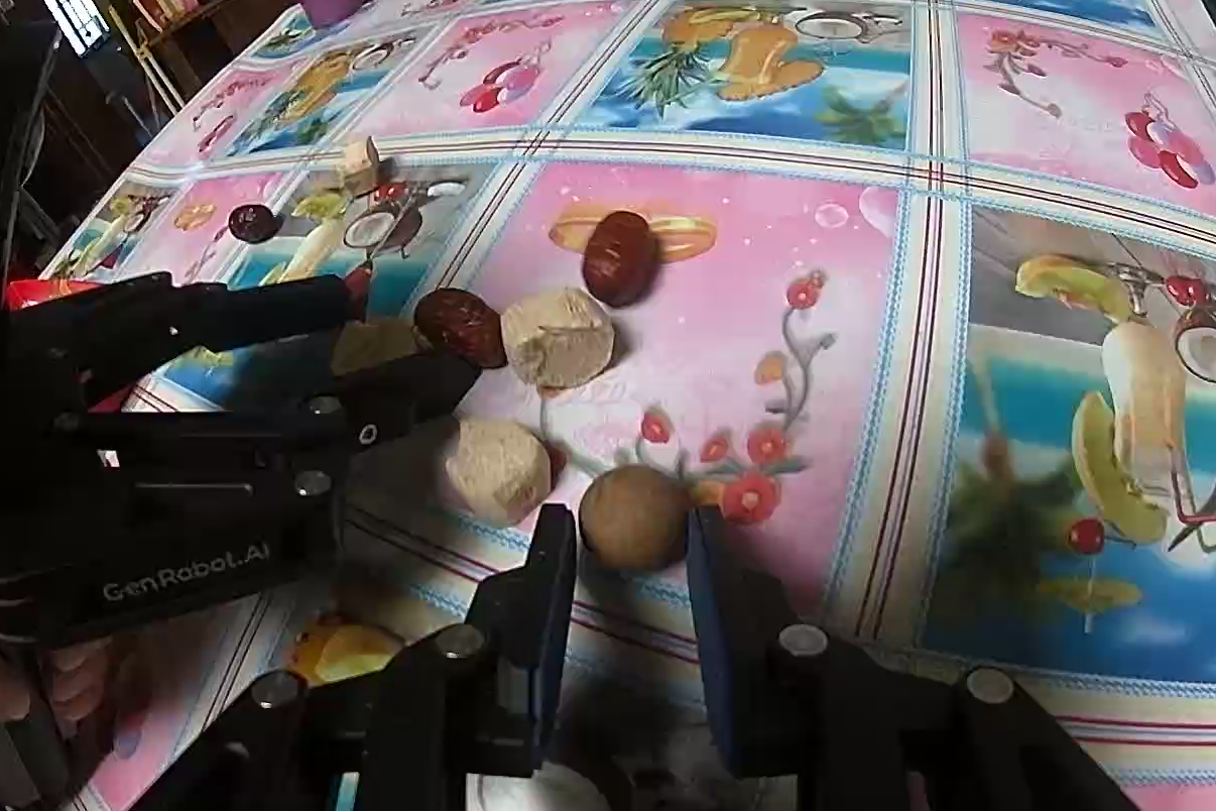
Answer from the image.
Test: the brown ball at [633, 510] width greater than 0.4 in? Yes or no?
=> yes
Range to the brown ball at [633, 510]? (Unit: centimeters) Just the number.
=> 11.7
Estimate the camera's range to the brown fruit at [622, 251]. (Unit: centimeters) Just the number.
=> 16.3
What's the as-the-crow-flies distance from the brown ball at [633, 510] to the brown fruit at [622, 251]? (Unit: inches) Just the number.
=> 2.9
